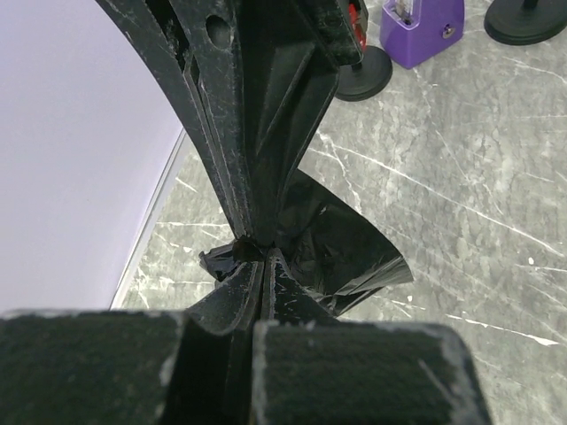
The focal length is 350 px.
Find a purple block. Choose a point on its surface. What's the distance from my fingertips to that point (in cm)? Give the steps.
Where the fingertips would meet: at (268, 255), depth ≈ 14.9 cm
Purple block: at (421, 31), depth ≈ 50.9 cm
Ahead = object depth - fingertip depth = 50.9 - 14.9 = 36.0 cm
Right of the fingertips ≈ 21.2 cm
Down from the fingertips ≈ -28.9 cm
Distance = √(ahead² + right² + down²) = √(36.0² + 21.2² + (-28.9)²) = 50.8 cm
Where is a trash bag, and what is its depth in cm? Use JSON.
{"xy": [341, 252], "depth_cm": 17.7}
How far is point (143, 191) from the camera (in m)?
0.675
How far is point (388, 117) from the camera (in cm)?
54.1
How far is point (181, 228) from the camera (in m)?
0.609
